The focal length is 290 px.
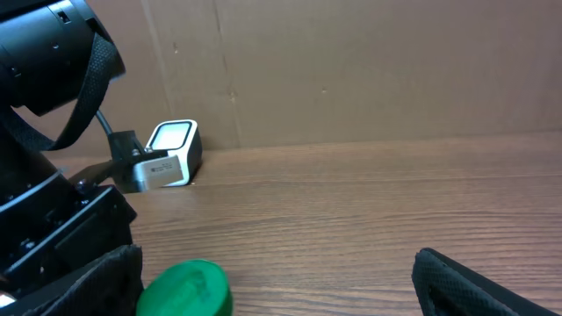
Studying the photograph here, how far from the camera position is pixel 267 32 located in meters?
0.54

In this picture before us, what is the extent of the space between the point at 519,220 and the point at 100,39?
1.537 feet

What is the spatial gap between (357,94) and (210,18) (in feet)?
1.06

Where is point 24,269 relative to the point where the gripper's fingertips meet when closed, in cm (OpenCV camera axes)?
(-12.3, 2.0, 4.2)

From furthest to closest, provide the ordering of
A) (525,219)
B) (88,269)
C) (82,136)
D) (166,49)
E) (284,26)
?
(82,136)
(166,49)
(284,26)
(525,219)
(88,269)

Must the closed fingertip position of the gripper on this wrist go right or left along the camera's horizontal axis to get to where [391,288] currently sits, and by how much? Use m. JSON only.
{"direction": "right", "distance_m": 0.114}

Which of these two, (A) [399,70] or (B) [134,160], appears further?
(A) [399,70]

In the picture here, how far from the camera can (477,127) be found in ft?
1.89

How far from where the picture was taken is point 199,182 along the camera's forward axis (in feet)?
1.74

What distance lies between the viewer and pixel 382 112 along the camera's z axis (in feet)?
1.91

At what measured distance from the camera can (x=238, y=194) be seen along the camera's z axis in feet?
1.56

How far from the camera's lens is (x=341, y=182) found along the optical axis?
47.7 centimetres

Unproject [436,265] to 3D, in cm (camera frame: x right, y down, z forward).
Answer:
(4.6, 3.1, 8.2)

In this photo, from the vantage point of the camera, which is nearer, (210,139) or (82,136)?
(210,139)

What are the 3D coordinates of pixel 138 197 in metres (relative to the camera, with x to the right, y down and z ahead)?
(-0.249, 0.071, 0.503)

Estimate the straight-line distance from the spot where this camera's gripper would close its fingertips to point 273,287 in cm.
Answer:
23.2

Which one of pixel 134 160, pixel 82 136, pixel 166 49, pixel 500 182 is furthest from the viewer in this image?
pixel 82 136

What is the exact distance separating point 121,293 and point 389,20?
0.57 m

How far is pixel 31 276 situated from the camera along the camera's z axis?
0.458 feet

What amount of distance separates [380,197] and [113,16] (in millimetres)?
606

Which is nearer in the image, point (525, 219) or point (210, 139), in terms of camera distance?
point (525, 219)

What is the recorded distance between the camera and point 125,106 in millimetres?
645

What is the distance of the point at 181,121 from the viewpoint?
568mm

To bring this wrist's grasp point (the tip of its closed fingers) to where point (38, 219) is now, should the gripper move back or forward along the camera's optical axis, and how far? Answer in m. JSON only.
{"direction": "forward", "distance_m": 0.064}

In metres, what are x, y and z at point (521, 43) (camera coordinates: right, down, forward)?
(0.433, -0.203, 0.504)

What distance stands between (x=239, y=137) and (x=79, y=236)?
1.616ft

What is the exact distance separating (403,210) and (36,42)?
41.0 centimetres
